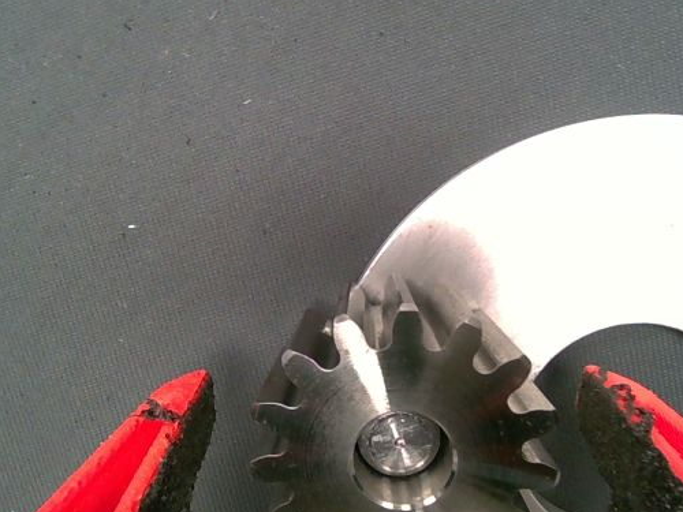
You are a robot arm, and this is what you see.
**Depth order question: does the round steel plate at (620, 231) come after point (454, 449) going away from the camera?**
yes

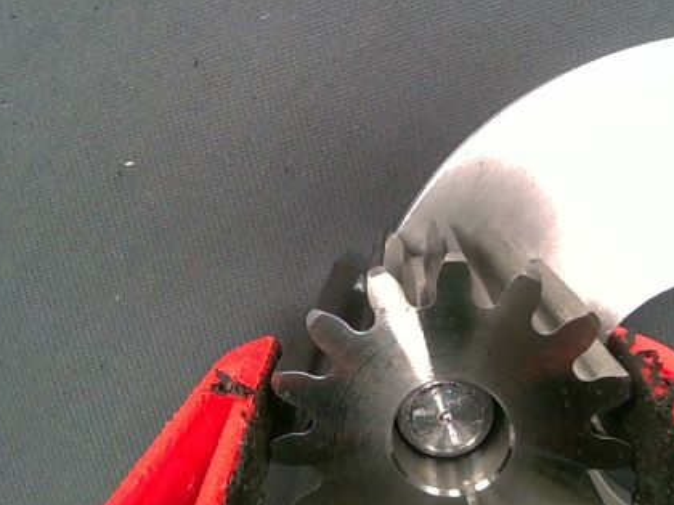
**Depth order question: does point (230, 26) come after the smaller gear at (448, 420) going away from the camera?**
yes

